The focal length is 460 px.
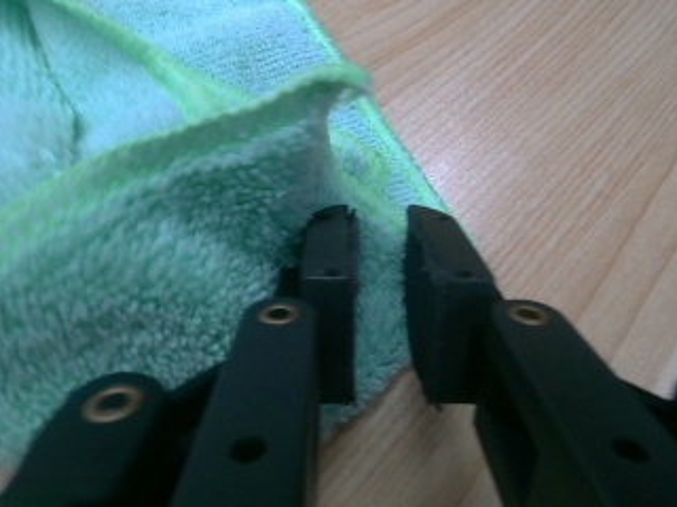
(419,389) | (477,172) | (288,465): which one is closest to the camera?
(288,465)

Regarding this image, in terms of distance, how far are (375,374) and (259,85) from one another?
0.075 m

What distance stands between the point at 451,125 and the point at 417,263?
0.199 feet

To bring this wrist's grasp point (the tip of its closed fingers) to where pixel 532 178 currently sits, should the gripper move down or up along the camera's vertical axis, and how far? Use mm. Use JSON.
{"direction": "up", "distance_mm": 23}

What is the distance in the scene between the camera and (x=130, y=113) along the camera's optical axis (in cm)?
10.7

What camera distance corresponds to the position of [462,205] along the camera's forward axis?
0.399ft

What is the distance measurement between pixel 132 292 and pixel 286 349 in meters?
0.042

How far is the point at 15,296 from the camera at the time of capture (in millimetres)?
90

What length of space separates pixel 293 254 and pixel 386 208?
2.5 cm

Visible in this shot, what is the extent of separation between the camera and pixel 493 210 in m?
0.121

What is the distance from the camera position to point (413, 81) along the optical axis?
0.138 meters

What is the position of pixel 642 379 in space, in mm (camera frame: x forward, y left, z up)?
(104, -70, -29)

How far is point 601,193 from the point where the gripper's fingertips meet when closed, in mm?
63

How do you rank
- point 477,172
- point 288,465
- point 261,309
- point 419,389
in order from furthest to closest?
point 477,172, point 419,389, point 261,309, point 288,465

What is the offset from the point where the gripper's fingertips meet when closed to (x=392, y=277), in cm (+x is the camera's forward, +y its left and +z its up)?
(-1.1, 0.1, -0.3)

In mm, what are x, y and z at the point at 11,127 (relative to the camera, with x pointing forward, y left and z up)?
(106, 75, 29)

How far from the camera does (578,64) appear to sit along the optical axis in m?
0.139

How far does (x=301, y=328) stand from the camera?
7.1 cm

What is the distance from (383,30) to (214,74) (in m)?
0.061

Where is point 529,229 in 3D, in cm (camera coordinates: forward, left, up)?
(11.9, -5.0, 0.6)

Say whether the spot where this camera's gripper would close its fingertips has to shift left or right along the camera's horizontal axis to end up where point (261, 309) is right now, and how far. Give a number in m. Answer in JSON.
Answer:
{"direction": "left", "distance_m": 0.025}

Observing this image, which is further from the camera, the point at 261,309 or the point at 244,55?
the point at 244,55

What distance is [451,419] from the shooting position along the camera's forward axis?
0.332 ft

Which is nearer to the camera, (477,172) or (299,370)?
(299,370)

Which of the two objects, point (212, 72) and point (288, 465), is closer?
point (288, 465)

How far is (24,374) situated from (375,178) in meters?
0.085

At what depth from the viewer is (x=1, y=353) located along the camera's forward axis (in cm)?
9.0
